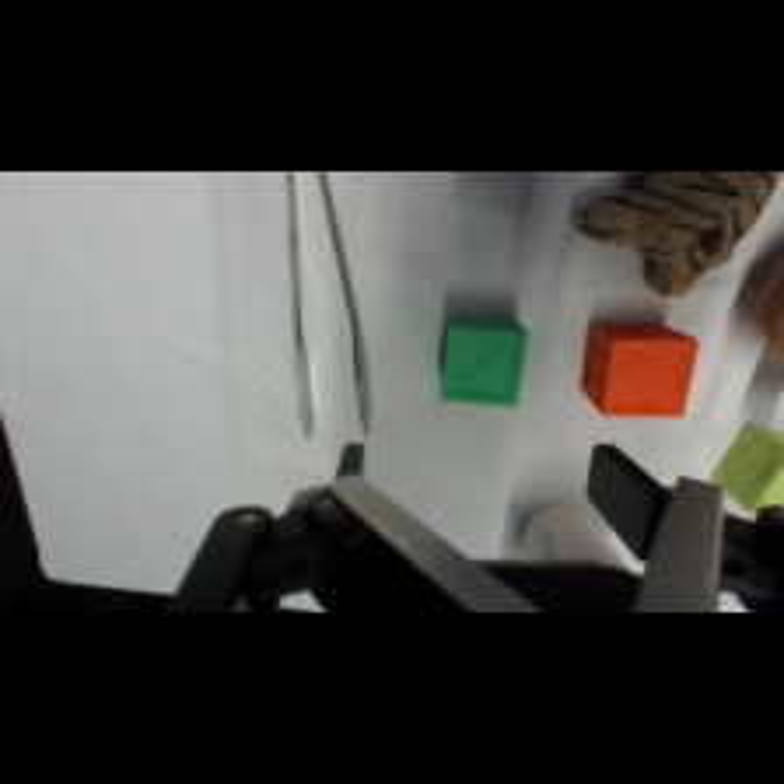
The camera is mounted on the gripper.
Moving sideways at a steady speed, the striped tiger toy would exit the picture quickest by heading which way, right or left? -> Right
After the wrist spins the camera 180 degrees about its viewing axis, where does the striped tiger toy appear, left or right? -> Left
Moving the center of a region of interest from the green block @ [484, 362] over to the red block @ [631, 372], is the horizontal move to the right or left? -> Right
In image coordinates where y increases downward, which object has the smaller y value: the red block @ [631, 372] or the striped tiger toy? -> The striped tiger toy
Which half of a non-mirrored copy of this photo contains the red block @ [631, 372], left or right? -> Right
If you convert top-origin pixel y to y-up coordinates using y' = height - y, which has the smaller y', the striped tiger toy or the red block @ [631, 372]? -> The red block
